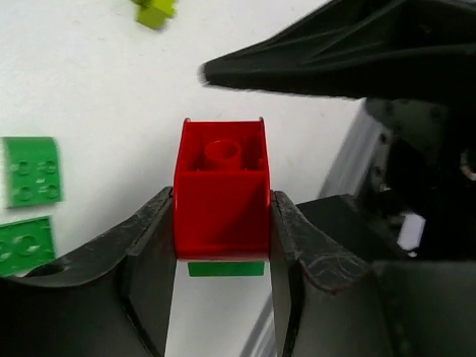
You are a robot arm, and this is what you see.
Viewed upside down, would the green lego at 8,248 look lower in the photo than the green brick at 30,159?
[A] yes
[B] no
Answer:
[B]
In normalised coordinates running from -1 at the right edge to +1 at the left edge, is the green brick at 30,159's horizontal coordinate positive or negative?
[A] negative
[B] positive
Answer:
[B]
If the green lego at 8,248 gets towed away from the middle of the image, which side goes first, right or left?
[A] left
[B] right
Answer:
[A]
